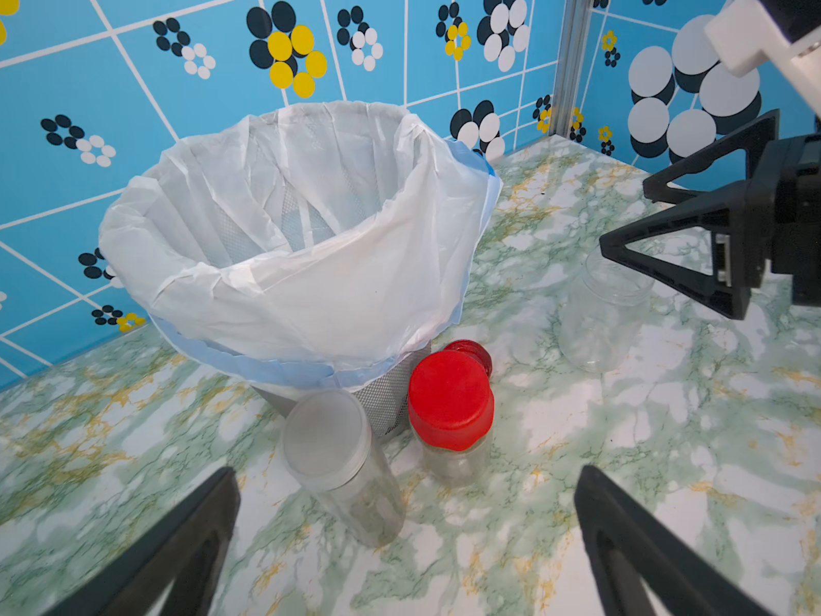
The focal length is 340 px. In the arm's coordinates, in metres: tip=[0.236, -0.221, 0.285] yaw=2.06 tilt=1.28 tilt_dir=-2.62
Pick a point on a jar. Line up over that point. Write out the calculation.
Jar: pixel (329, 447)
Spot straight below the gripper: (441, 613)
Gap right in the image ≈ -0.056 m
Gap up in the image ≈ 0.057 m
Image right, in the arm's axes = (cos(yaw), sin(yaw)) = (cos(2.06), sin(2.06)) = (-0.470, 0.883)
Image up, in the arm's axes = (-sin(yaw), cos(yaw)) = (-0.883, -0.470)
Move = gap right × image right + gap up × image up = -0.056 × (-0.470, 0.883) + 0.057 × (-0.883, -0.470) = (-0.024, -0.076) m
New position = tip + move = (0.236, -0.221) + (-0.024, -0.076) = (0.212, -0.297) m
Distance to move = √((-0.024)² + (-0.076)²) = 0.080 m
Lined up before moving (within 0.02 m)? 0.080 ≥ 0.02, so no
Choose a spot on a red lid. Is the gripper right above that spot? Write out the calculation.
Red lid: pixel (452, 403)
Spot straight below the gripper: (441, 613)
Gap right in the image ≈ 0.025 m
Gap up in the image ≈ 0.104 m
Image right, in the arm's axes = (cos(yaw), sin(yaw)) = (cos(2.06), sin(2.06)) = (-0.470, 0.883)
Image up, in the arm's axes = (-sin(yaw), cos(yaw)) = (-0.883, -0.470)
Move = gap right × image right + gap up × image up = 0.025 × (-0.470, 0.883) + 0.104 × (-0.883, -0.470) = (-0.104, -0.027) m
New position = tip + move = (0.236, -0.221) + (-0.104, -0.027) = (0.132, -0.248) m
Distance to move = √((-0.104)² + (-0.027)²) = 0.107 m
Lined up (within 0.02 m)? 0.107 ≥ 0.02, so no
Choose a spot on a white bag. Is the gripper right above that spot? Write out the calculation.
White bag: pixel (292, 240)
Spot straight below the gripper: (441, 613)
Gap right in the image ≈ -0.140 m
Gap up in the image ≈ 0.298 m
Image right, in the arm's axes = (cos(yaw), sin(yaw)) = (cos(2.06), sin(2.06)) = (-0.470, 0.883)
Image up, in the arm's axes = (-sin(yaw), cos(yaw)) = (-0.883, -0.470)
Move = gap right × image right + gap up × image up = -0.140 × (-0.470, 0.883) + 0.298 × (-0.883, -0.470) = (-0.197, -0.264) m
New position = tip + move = (0.236, -0.221) + (-0.197, -0.264) = (0.039, -0.485) m
Distance to move = √((-0.197)² + (-0.264)²) = 0.329 m
Lined up (within 0.02 m)? 0.329 ≥ 0.02, so no
